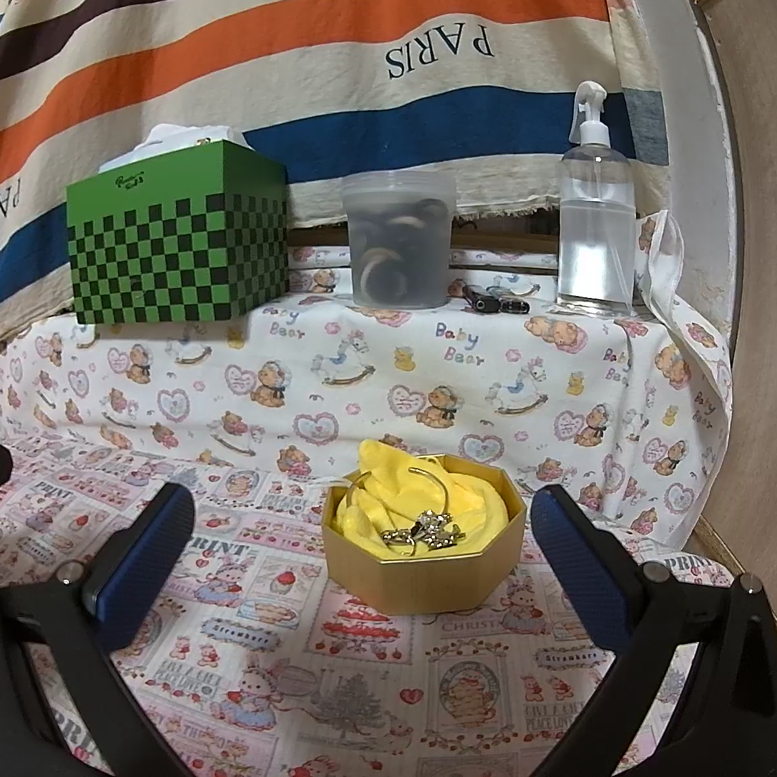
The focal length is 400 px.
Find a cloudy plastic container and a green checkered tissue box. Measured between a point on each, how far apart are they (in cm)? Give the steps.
Cloudy plastic container: pixel (400, 213), depth ~ 27.4 cm
Green checkered tissue box: pixel (177, 236), depth ~ 25.7 cm
Difference across the image ~ 16.5 cm
Depth difference = 27.4 - 25.7 = 1.7 cm
Straight-line distance = sqrt(difference across the image**2 + depth difference**2) = sqrt(16.5**2 + 1.7**2) = 16.6 cm
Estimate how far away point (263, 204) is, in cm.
30.9
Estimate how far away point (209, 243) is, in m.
0.26
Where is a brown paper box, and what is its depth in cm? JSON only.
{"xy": [455, 581], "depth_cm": 17.8}
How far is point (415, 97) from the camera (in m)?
0.30
